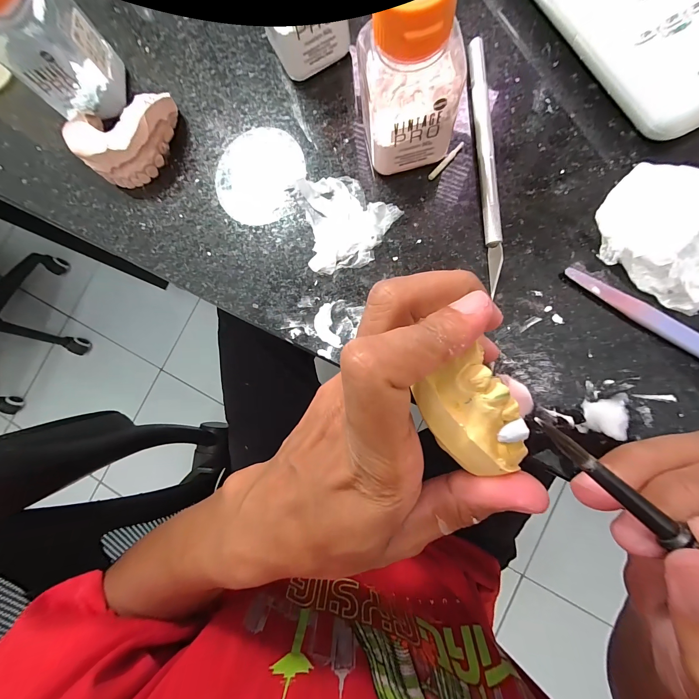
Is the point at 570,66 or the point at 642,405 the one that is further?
the point at 570,66

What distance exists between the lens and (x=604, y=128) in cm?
16.1

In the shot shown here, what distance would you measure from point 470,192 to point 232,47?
17.6 cm

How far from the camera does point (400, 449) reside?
0.094 m

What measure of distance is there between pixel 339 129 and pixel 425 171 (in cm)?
5.7

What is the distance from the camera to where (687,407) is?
142mm

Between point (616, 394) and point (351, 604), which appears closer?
point (616, 394)

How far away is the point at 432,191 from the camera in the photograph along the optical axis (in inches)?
6.64

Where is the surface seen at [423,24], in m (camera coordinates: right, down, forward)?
(0.026, -0.113, 0.107)

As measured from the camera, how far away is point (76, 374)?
3.972 feet

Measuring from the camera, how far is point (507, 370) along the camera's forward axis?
15.4cm

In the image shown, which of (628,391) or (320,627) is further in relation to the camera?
(320,627)

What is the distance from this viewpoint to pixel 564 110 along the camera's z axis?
0.165 meters

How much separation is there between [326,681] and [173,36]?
41.1cm

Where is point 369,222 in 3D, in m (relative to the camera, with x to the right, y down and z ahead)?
(0.011, -0.070, 0.169)

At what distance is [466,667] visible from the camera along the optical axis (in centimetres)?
24.1

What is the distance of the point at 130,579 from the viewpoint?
0.219 meters

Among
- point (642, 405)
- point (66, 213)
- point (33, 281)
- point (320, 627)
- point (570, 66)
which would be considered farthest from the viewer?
point (33, 281)

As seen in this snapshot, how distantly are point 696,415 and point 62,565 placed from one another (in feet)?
2.168

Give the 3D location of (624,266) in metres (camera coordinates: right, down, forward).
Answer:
(0.132, -0.040, 0.148)

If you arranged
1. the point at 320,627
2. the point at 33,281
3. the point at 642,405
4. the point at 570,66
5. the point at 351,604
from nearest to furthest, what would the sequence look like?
the point at 642,405 → the point at 570,66 → the point at 320,627 → the point at 351,604 → the point at 33,281

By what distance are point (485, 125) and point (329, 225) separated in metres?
0.096

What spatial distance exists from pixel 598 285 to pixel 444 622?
30.6 centimetres
